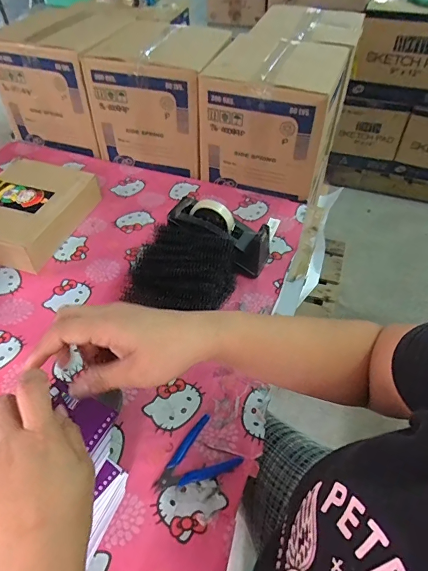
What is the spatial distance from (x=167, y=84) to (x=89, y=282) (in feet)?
1.506

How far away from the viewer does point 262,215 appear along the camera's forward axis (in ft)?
2.979

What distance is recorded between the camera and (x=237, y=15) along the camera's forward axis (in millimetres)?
1753

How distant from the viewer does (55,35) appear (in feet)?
3.380

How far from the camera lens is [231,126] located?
0.857 meters

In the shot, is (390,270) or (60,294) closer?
(60,294)

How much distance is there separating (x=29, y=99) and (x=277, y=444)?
3.261 ft

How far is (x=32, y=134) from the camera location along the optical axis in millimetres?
1068

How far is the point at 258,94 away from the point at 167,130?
0.245m

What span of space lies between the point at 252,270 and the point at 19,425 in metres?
0.543

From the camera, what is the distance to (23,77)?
0.952 m

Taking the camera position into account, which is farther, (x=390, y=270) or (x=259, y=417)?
(x=390, y=270)

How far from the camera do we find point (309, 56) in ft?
2.897

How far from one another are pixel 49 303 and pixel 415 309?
4.828 feet

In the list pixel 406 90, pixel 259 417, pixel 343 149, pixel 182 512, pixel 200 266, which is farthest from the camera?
pixel 343 149

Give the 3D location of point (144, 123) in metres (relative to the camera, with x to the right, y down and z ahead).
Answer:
(-0.166, -0.388, 0.935)

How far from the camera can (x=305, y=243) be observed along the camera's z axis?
0.847 metres

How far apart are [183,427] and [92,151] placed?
793 millimetres

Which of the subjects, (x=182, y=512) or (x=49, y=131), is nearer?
(x=182, y=512)

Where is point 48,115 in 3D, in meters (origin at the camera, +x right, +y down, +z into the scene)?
(-0.428, -0.439, 1.010)

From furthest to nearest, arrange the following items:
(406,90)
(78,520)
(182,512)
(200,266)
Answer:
(406,90), (200,266), (182,512), (78,520)

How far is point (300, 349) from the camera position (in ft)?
1.232

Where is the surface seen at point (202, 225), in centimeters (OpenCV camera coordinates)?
(-2.2, -11.5, 74.6)
